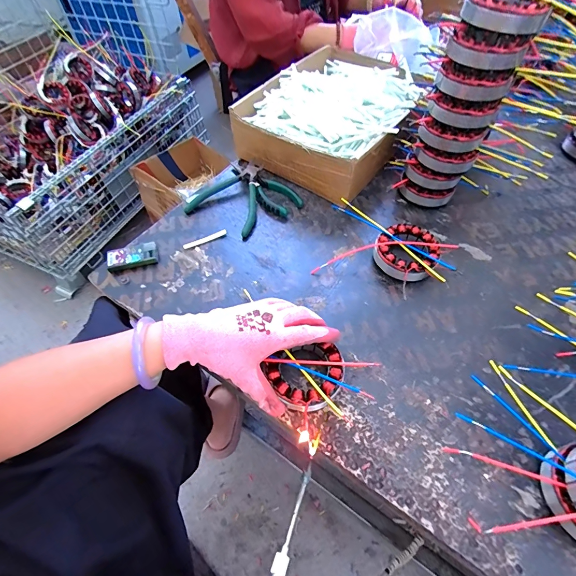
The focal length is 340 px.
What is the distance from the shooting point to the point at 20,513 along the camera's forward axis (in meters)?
0.312

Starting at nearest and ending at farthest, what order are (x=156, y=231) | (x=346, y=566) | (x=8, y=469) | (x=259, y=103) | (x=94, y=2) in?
(x=8, y=469)
(x=156, y=231)
(x=259, y=103)
(x=346, y=566)
(x=94, y=2)

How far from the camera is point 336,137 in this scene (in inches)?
20.16

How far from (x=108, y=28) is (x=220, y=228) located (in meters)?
1.235

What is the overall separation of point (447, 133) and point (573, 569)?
0.483 metres

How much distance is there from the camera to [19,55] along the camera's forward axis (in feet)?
4.209

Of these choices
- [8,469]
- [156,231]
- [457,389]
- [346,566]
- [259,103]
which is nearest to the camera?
[8,469]

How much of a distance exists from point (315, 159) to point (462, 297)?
288mm

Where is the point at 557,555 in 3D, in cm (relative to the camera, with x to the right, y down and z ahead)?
(23.8, 23.5, 29.7)

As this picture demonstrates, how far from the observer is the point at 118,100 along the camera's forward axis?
116.8 cm

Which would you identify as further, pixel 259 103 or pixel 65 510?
pixel 259 103

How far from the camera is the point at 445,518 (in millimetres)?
312

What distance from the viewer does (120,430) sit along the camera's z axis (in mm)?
328

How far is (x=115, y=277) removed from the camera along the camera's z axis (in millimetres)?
477

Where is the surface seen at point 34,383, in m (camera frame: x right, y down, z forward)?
(-0.220, 0.083, 0.292)

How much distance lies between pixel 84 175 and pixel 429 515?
1.175m

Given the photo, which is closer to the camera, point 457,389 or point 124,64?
point 457,389

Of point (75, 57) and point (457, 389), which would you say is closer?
point (457, 389)

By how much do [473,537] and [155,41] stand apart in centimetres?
154.7

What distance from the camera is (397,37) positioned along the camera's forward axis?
627 millimetres

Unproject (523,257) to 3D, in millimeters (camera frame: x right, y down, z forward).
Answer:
(347, -45, 495)

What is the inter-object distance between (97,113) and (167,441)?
1.198 metres

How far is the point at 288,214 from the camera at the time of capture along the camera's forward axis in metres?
0.538
